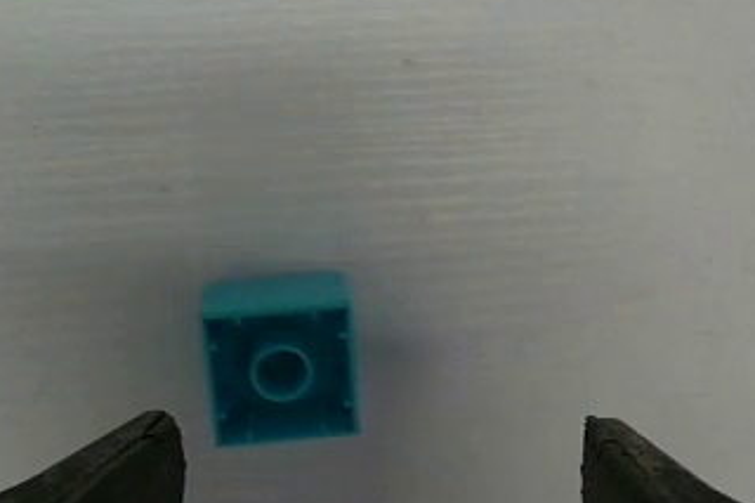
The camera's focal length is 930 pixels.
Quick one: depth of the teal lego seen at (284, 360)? approx. 20.1 cm
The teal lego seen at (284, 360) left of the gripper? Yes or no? yes
